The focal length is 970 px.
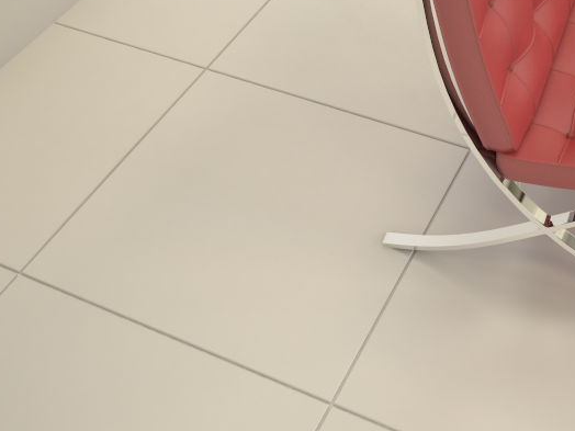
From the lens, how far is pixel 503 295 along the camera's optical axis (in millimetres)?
1886

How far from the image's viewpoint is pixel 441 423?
172 centimetres

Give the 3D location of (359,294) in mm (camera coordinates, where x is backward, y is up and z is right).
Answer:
(-1918, -152, 141)

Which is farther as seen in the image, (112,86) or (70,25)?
(70,25)

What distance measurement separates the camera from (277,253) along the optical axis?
2002 millimetres

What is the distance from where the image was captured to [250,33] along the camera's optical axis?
98.3 inches

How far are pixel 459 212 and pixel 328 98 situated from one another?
1.52ft

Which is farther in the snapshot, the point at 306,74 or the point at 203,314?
the point at 306,74

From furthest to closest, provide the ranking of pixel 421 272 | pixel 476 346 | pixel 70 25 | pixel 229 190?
pixel 70 25 → pixel 229 190 → pixel 421 272 → pixel 476 346

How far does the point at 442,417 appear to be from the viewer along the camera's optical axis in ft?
5.68

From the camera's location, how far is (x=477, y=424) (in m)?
1.71

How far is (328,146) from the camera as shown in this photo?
220cm

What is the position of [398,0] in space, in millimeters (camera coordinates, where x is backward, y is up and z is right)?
(-2550, 575, 298)

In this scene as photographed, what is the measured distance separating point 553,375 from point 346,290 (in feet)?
1.38

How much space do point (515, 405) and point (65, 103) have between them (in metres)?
1.27

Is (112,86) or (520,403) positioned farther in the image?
(112,86)

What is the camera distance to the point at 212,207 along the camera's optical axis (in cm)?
210

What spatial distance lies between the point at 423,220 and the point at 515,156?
384 millimetres

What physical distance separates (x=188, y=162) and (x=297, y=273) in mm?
408

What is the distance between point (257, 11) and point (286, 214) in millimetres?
734

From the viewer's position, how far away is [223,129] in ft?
7.41

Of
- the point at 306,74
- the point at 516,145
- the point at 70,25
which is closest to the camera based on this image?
the point at 516,145

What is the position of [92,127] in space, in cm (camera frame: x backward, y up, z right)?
(-230, 21, -45)
